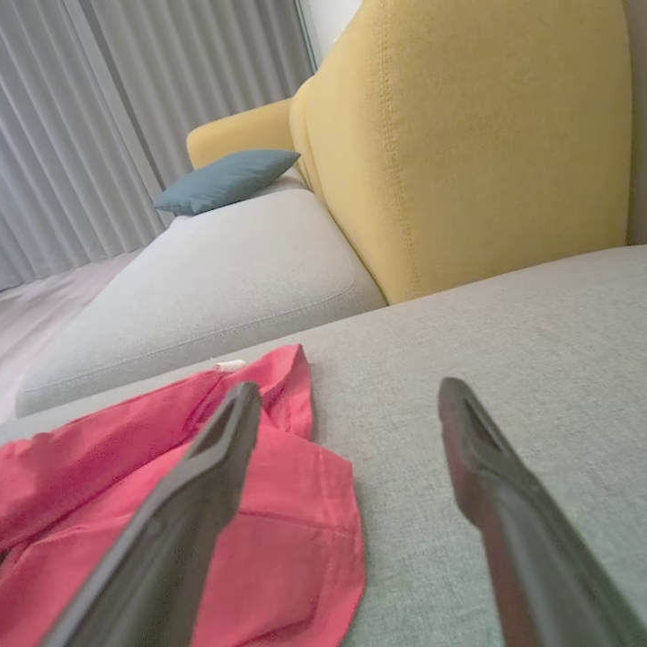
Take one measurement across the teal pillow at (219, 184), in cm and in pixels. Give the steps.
True size ≈ 55.4 cm
Edges: (164, 211), (292, 151)
Size in pixels = sqrt((292 - 164)^2 + (211 - 151)^2) = 141 px
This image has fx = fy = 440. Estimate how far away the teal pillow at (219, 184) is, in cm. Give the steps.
Distance from the camera = focal length * true size / size in pixels = 440 * 55.4 / 141 = 172.9 cm
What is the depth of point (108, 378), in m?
0.600
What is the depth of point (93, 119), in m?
3.160
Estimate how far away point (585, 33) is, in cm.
44.0
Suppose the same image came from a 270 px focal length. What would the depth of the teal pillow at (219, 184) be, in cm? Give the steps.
Distance from the camera = focal length * true size / size in pixels = 270 * 55.4 / 141 = 106.1 cm
